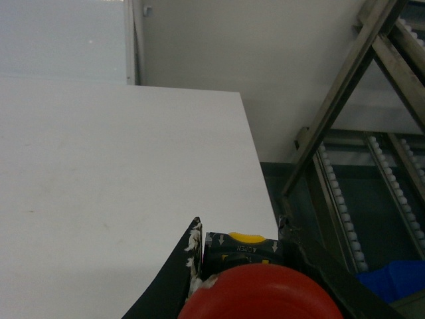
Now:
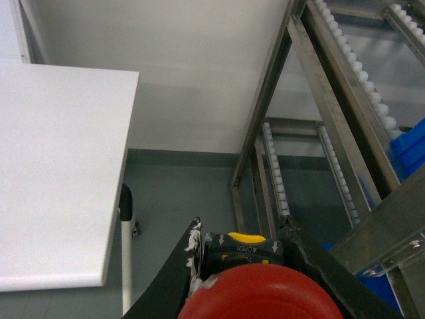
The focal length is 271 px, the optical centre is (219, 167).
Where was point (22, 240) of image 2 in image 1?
hidden
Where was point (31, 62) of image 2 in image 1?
[135, 83]
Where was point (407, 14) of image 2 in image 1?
out of view
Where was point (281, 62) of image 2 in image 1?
[356, 78]
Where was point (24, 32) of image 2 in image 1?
[134, 55]
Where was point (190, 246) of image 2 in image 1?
on the gripper
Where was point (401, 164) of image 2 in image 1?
out of view
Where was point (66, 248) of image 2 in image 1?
hidden
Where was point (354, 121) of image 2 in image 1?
out of view
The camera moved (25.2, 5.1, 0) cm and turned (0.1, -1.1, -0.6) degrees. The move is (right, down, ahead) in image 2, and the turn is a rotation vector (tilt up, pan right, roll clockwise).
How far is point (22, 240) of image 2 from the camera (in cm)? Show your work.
Same point in image 1: hidden, so can't triangulate
Depth by eye ≈ 34.7 cm
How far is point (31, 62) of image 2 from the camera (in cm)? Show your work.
Same point in image 1: (135, 83)
Lens distortion: small
Without the rotation = (135, 83) rotated by (-0.1, 1.1, 0.6) degrees = (142, 83)
Parallax in x = 142 - 31 = 111 px
Pixels from centre = 142 - 219 = -77 px
Depth = (focal length × move right - pixels from centre × move ahead) / parallax = (271 × 25.2 - (-77) × 0) / 111 = (6829.2 - 0) / 111 = 6829.2 / 111 = 61.5 cm
